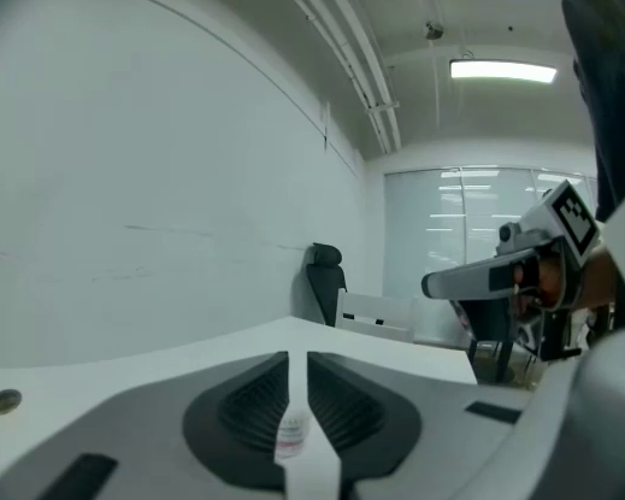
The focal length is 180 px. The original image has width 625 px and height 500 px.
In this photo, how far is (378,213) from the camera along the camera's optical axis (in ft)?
8.487

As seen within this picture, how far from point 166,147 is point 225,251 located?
0.465 meters

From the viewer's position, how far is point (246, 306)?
0.804 meters

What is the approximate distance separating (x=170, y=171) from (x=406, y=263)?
2614 mm

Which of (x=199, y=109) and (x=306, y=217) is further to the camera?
(x=306, y=217)

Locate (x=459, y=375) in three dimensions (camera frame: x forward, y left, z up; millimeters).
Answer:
(265, -305, -249)

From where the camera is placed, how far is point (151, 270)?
0.466 meters

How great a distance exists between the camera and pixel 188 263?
1.909 feet

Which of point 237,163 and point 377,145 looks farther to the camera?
point 377,145

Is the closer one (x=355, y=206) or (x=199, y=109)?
(x=199, y=109)

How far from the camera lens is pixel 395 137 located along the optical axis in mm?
2226

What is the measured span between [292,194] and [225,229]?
0.537 metres

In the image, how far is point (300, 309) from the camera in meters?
1.181

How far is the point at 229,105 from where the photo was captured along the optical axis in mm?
705

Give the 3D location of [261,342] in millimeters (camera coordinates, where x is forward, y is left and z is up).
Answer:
(439, 135, -249)

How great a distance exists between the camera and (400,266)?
2.393m

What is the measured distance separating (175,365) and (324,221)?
136.5 centimetres
